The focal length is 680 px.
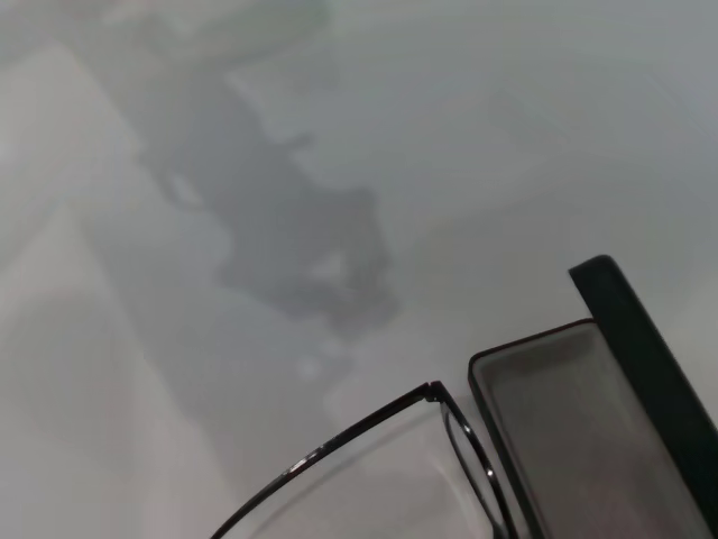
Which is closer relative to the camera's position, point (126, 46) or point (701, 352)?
point (701, 352)

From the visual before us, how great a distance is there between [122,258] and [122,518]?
0.467ft

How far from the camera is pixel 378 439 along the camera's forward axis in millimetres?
318

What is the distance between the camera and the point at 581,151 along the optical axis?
1.295 feet

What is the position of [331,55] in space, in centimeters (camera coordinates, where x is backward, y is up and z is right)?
(-46.0, 14.6, -2.4)

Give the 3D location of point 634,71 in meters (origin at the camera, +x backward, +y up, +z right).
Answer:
(-0.423, 0.124, 0.165)

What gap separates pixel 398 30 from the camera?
1.523 feet

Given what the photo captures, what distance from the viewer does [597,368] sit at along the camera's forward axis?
32.3 cm

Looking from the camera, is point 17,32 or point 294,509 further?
point 17,32

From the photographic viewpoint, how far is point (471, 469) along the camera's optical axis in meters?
0.310

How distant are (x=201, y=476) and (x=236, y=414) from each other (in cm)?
3.2

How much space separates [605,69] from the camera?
427 millimetres

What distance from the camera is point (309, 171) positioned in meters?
0.404

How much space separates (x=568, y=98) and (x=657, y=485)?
0.763ft

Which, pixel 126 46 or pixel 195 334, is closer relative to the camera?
pixel 195 334

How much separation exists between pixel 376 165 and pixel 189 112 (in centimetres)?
13.3

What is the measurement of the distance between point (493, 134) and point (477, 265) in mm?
94

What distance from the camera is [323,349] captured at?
1.125 ft

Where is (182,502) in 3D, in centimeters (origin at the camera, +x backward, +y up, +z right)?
(-31.3, -10.5, -8.4)

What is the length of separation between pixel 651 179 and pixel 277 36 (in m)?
0.265

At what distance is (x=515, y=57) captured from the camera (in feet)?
1.440
